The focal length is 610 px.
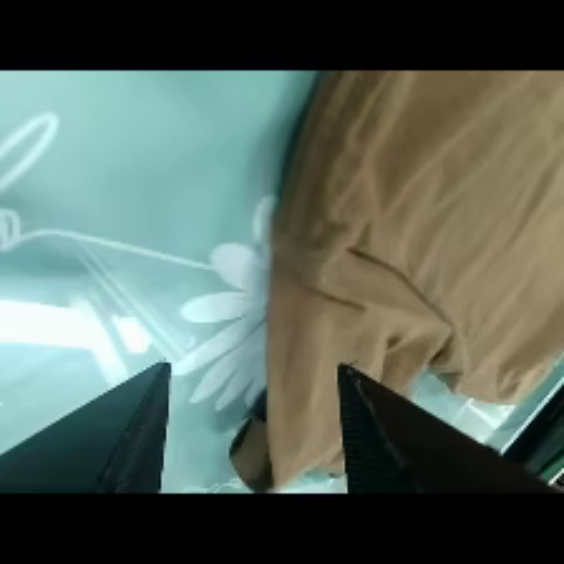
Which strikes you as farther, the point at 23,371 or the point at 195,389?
the point at 195,389

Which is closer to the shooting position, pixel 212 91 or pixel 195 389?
pixel 212 91

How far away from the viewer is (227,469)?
0.300m

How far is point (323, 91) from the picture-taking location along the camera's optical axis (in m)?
0.187

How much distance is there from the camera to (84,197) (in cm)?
15.2

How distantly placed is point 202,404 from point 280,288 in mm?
58

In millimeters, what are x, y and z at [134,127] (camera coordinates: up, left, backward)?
(41, 32, -150)

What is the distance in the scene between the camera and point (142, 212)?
0.167 m

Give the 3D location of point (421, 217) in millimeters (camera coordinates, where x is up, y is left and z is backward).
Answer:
(34, -72, -276)

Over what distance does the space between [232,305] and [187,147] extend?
2.87 inches

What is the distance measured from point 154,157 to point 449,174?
16.0 centimetres

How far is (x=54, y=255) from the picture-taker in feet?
0.512

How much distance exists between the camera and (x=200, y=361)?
0.746 ft

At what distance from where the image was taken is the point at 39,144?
13.6 centimetres

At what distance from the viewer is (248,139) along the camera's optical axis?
0.178 meters

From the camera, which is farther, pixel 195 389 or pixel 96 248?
pixel 195 389

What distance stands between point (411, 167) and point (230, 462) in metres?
0.162

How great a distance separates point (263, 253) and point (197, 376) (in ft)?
0.183

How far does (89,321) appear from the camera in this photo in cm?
17.8

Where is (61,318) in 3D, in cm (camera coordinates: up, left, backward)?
(-0.8, 5.7, -17.0)

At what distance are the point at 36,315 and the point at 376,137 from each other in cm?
13.1
